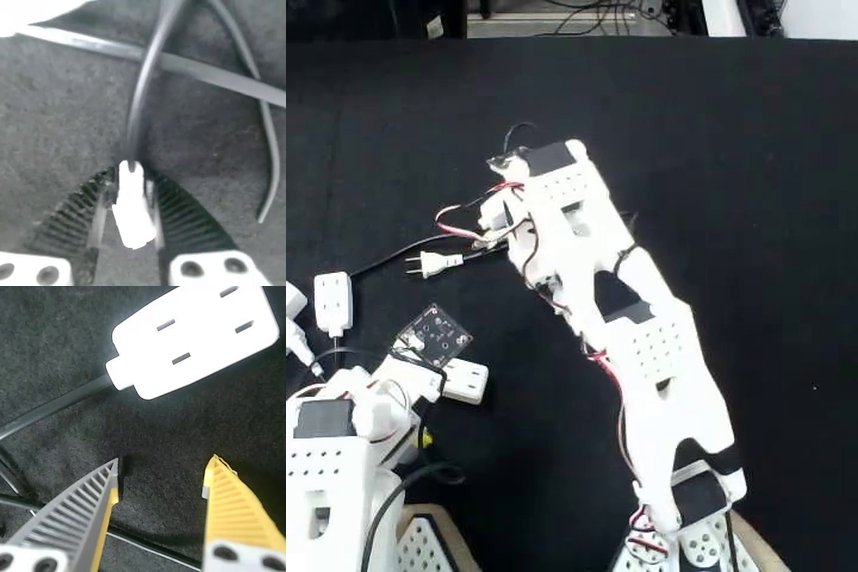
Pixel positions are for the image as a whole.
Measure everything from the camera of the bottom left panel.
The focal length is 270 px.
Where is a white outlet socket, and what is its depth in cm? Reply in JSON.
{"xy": [193, 337], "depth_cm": 9.1}
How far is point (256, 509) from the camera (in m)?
0.090
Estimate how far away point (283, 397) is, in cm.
10.9
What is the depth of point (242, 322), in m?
0.088
